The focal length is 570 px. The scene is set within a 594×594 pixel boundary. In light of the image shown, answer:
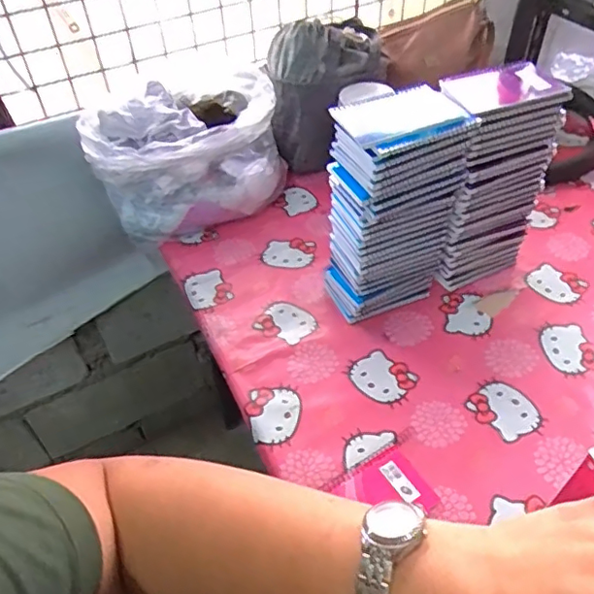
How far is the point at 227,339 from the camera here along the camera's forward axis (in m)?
0.803

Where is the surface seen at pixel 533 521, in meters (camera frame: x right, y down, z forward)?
(0.109, 0.104, 0.264)

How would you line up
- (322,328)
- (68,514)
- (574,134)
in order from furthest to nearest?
(574,134) → (322,328) → (68,514)

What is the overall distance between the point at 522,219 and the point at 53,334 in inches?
32.79

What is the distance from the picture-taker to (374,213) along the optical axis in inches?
26.49

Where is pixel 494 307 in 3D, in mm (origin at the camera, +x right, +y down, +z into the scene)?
(283, 15, 820)

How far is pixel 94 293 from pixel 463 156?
2.438 feet

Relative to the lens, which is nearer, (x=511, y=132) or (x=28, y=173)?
(x=511, y=132)

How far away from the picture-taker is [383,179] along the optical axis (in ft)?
2.089

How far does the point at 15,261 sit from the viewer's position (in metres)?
1.016

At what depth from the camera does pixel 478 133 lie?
2.175 feet

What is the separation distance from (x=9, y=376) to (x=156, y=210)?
1.516 ft

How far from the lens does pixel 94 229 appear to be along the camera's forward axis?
1.068m

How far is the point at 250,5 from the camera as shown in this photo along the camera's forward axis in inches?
39.30

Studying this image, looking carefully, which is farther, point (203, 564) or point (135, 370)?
point (135, 370)

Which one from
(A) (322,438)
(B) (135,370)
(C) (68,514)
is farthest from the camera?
(B) (135,370)

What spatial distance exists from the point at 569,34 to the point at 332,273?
1014 mm

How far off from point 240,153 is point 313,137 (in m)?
0.179

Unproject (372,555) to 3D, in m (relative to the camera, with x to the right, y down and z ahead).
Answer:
(0.033, 0.114, 0.253)

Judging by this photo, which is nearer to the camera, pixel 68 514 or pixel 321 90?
pixel 68 514

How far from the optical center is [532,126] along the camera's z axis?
691mm

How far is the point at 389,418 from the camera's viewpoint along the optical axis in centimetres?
70.0

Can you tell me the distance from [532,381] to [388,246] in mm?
253
